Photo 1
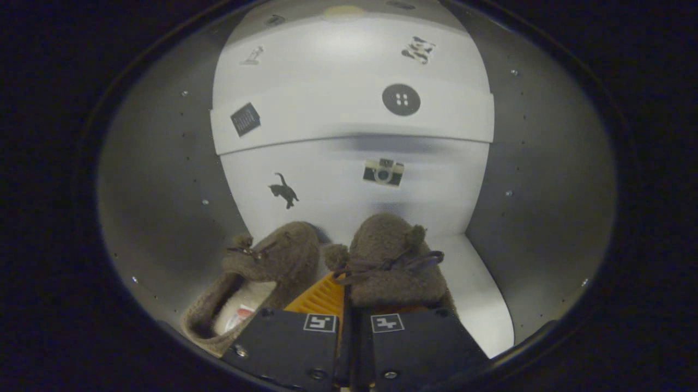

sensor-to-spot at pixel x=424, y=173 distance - 0.197 m.
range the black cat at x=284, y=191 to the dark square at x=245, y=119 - 0.122 m.
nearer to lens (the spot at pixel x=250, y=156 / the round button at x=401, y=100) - The round button at x=401, y=100.
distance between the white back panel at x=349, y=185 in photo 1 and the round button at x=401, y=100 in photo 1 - 0.130 m.
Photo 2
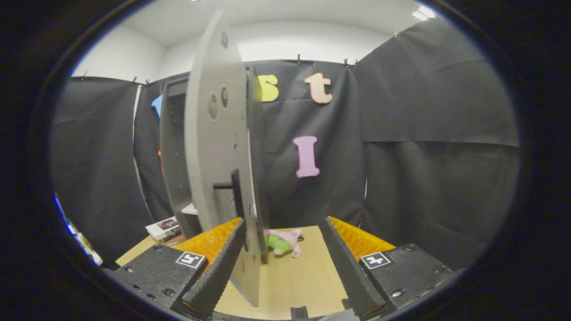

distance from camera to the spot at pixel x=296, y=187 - 1.101 m.
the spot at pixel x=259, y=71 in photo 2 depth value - 1.003 m.
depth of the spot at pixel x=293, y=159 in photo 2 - 1.075 m.
